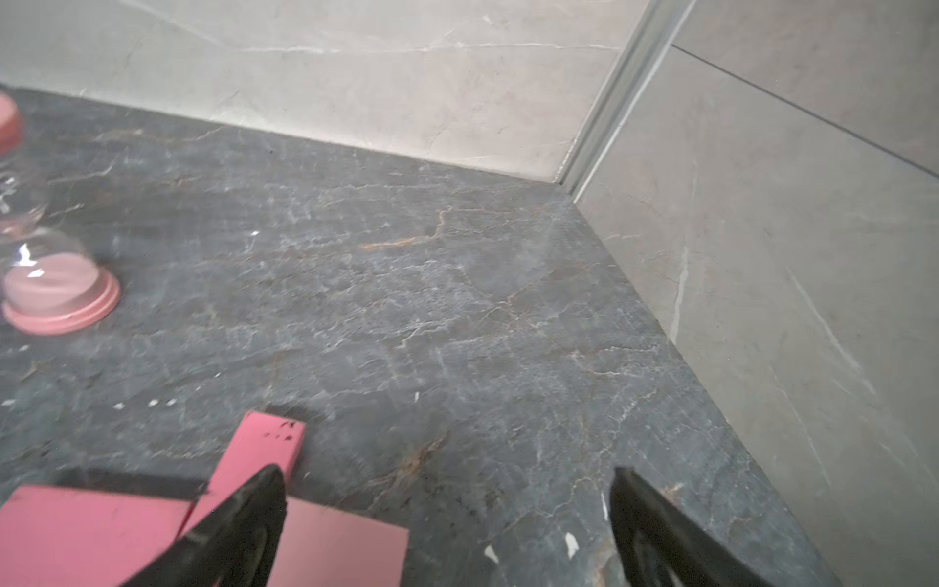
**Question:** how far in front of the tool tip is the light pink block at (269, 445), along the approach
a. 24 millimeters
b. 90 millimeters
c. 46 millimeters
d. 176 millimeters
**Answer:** c

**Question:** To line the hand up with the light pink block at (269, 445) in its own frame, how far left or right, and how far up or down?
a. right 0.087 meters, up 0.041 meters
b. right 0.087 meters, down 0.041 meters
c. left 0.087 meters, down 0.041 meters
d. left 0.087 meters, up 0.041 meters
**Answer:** c

